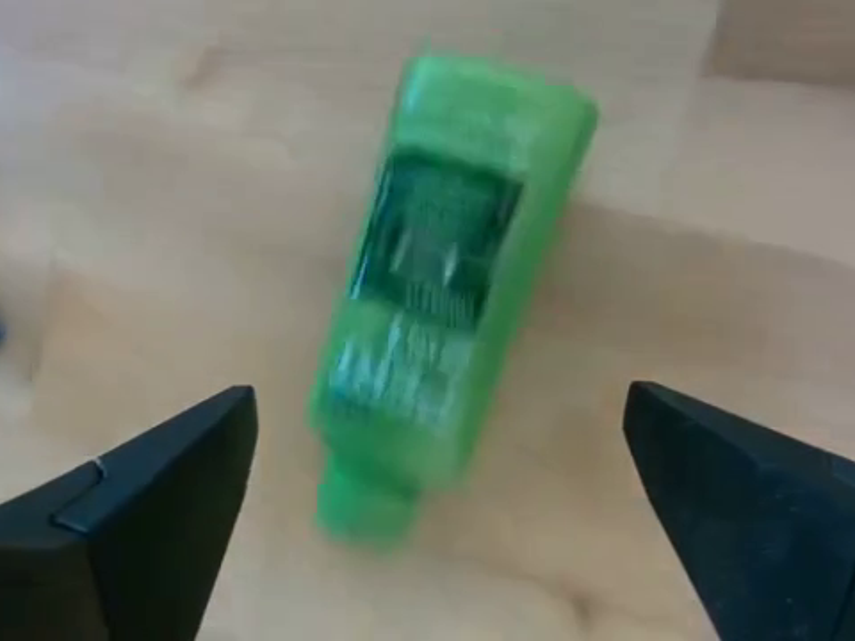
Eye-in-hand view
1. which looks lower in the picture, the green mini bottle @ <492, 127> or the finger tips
the finger tips
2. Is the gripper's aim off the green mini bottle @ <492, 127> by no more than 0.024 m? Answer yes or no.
no
